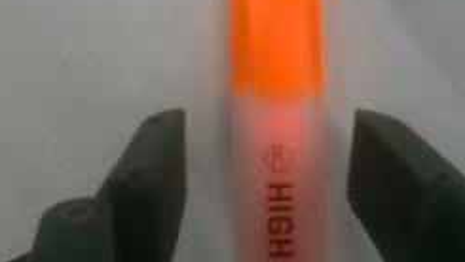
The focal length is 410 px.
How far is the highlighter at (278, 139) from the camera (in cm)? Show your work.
True size ≈ 2.4 cm
Opposite edges: (233, 141), (326, 137)
Apparent size = √((326 - 233)² + (141 - 137)²) = 93 px
Depth = focal length · true size / apparent size = 410 · 2.4 / 93 = 10.6 cm
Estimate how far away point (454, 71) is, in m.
0.120
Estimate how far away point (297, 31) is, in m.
0.105
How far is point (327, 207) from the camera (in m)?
0.118
